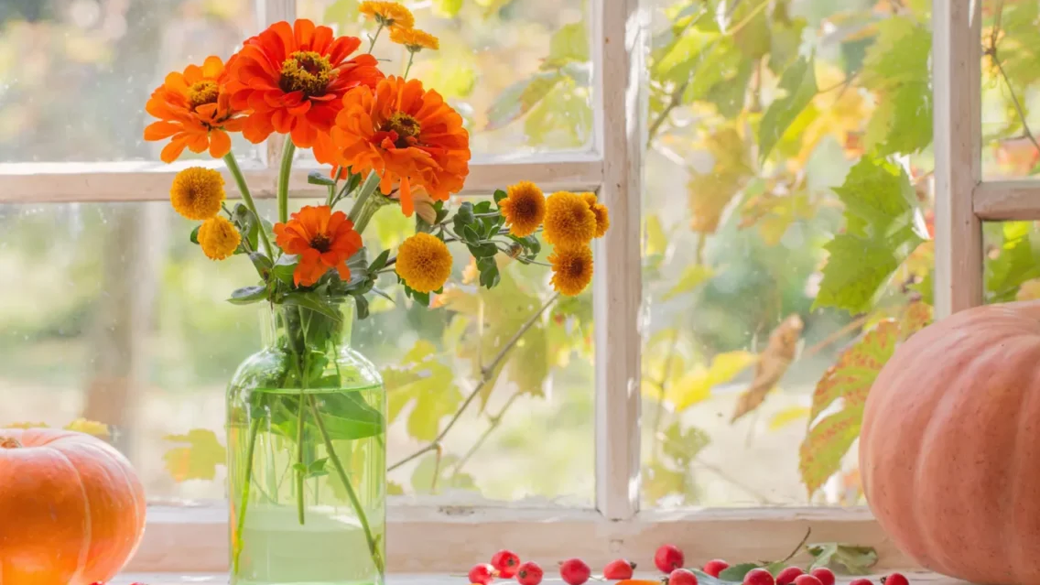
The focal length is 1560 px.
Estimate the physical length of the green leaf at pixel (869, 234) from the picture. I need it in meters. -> 0.107
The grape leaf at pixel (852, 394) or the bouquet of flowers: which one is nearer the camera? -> bouquet of flowers
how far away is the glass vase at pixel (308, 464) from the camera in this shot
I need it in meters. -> 0.926
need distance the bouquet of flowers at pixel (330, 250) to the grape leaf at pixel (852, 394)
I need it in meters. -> 0.404
